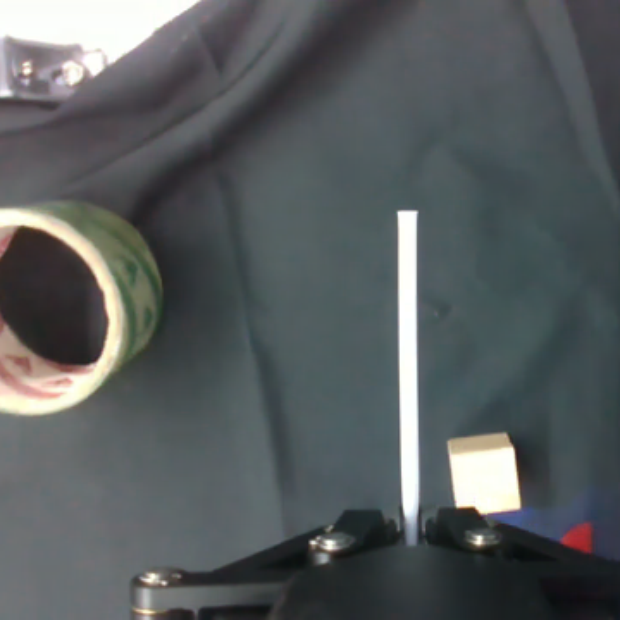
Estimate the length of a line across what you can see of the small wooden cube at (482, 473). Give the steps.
Actual span ~ 3.0 cm
Edges: (451, 478), (514, 470)
Span in the image = sqrt((514 - 451)**2 + (478 - 470)**2) = 64 px
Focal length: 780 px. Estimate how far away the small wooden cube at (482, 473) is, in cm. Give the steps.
Depth = focal length * actual span / span in the image = 780 * 3.0 / 64 = 36.6 cm
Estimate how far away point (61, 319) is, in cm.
38.5
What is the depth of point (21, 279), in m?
0.382
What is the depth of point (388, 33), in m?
0.373
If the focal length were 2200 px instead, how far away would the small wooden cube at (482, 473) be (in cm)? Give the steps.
Depth = focal length * actual span / span in the image = 2200 * 3.0 / 64 = 103.1 cm
